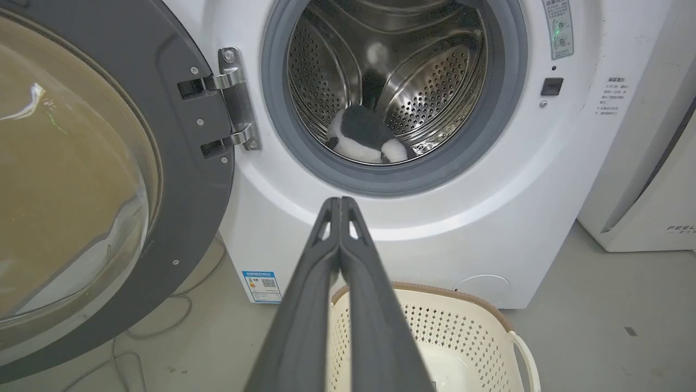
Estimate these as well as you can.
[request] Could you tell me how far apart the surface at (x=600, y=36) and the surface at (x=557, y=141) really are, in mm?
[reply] 130 millimetres
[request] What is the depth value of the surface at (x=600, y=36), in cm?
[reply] 27.8 centimetres
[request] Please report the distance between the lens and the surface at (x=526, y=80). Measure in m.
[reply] 0.330 metres
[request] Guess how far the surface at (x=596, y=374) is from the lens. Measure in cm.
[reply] 45.9 centimetres
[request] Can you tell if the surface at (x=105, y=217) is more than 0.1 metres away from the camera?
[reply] yes
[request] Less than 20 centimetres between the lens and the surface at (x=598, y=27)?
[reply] no
